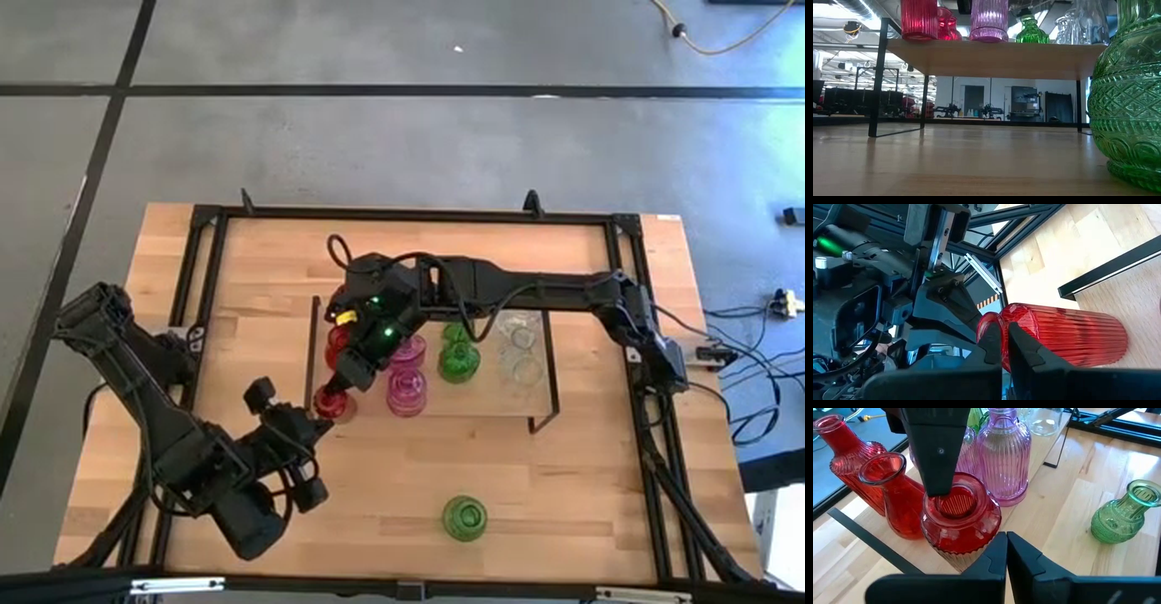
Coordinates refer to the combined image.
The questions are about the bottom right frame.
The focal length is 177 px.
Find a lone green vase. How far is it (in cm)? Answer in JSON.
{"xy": [1125, 511], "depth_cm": 28.1}
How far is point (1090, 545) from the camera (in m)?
0.354
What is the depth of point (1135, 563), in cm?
32.7
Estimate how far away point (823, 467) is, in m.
1.993
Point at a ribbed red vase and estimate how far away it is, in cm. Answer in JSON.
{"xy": [960, 525], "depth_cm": 10.6}
